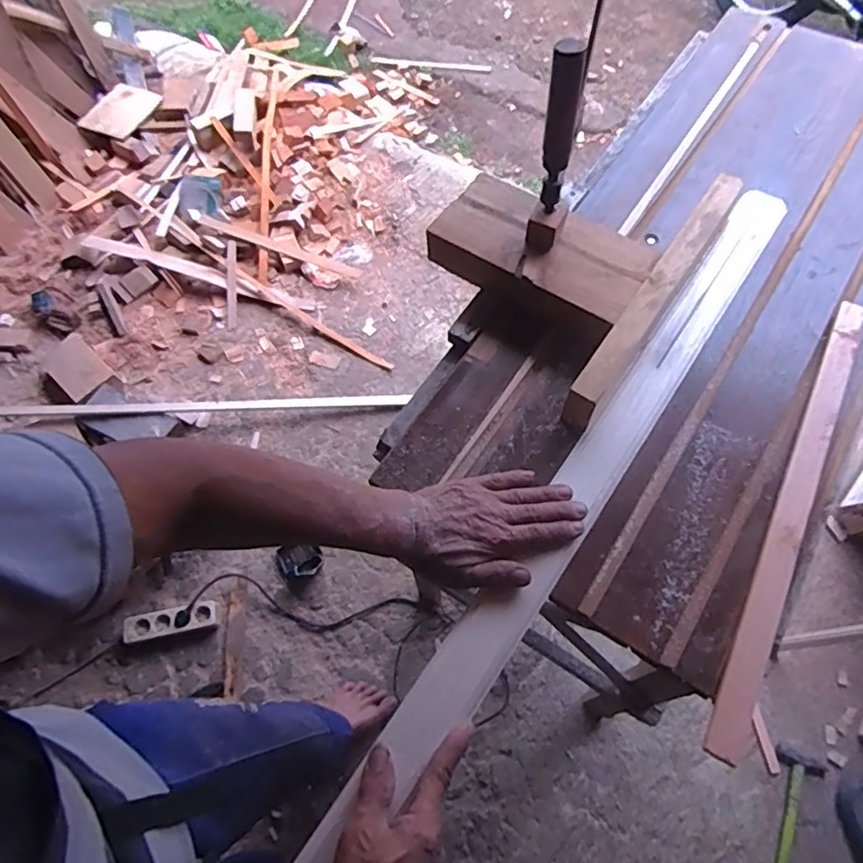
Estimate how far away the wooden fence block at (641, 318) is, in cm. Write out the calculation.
Edges: (735, 177), (566, 426)
Real size ≈ 32.9 cm
Apparent size = √((735 − 566)² + (426 − 177)²) = 301 px
Focal length ≈ 590 px
Depth = focal length × real size ÷ apparent size = 590 × 32.9 ÷ 301 = 64.5 cm
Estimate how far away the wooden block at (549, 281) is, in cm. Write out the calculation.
Edges: (443, 210), (629, 304)
Real size ≈ 24.3 cm
Apparent size = √((629 − 443)² + (304 − 210)²) = 208 px
Depth = focal length × real size ÷ apparent size = 590 × 24.3 ÷ 208 = 68.9 cm
